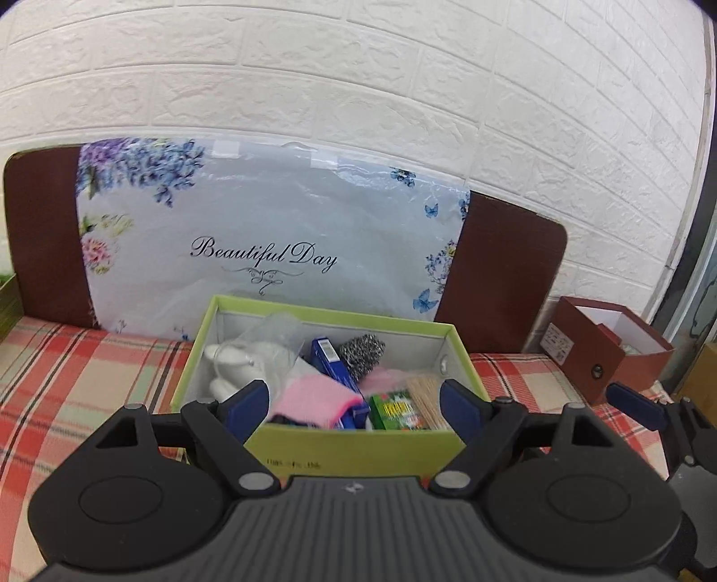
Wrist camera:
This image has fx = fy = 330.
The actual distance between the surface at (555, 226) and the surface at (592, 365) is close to 23.2 centimeters.
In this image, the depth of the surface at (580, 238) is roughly 47.8 centimeters.
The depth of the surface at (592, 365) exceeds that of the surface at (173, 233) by 10.0 centimeters.
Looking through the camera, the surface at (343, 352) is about 35.5 centimeters away.
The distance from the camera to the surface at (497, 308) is 48.2 centimeters.
